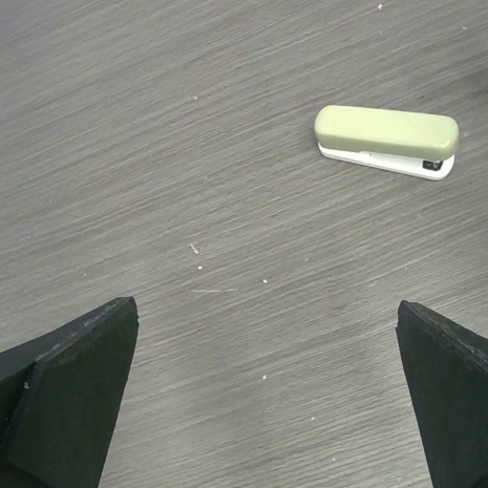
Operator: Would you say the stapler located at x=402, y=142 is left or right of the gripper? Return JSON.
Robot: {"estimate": "right"}
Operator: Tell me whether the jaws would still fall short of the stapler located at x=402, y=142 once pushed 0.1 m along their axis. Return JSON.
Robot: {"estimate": true}
